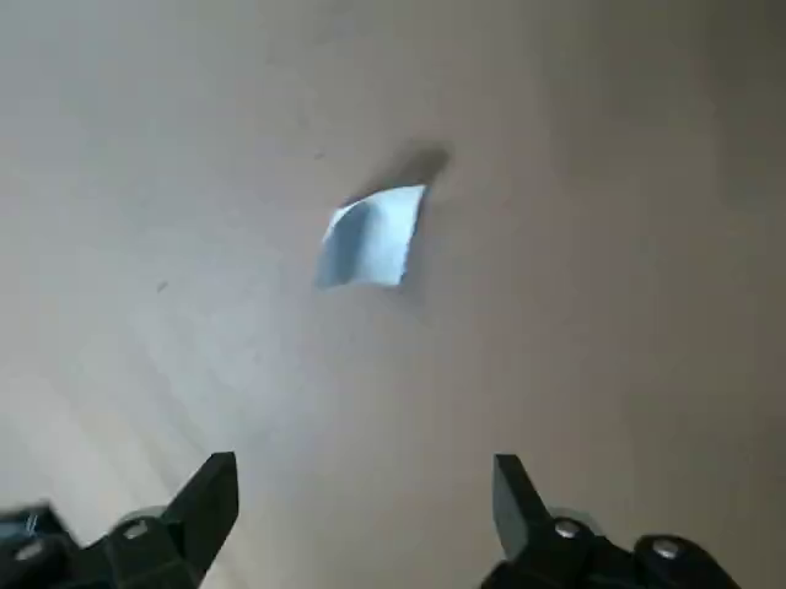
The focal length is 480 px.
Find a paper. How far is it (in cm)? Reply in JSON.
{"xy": [366, 239], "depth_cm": 28.3}
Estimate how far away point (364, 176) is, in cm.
27.2
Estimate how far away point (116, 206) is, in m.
0.303
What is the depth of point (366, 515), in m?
0.373
